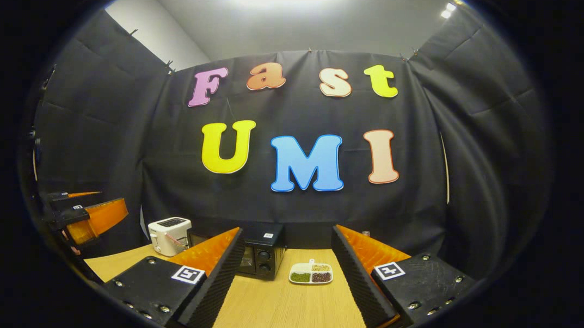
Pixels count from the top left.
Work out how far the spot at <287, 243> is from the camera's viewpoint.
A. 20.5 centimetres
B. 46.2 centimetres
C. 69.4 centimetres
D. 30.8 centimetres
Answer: C. 69.4 centimetres
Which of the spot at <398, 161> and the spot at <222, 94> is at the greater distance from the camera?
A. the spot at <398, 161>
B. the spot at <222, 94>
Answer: B. the spot at <222, 94>
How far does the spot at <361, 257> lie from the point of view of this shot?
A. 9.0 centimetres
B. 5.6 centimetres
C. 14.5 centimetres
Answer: A. 9.0 centimetres
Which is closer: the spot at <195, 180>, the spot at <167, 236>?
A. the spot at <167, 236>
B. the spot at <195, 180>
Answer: A. the spot at <167, 236>
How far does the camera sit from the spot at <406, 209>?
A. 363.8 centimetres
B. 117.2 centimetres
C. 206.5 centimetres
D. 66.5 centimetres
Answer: D. 66.5 centimetres
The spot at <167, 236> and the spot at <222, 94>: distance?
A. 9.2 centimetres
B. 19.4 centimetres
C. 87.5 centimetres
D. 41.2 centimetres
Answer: C. 87.5 centimetres
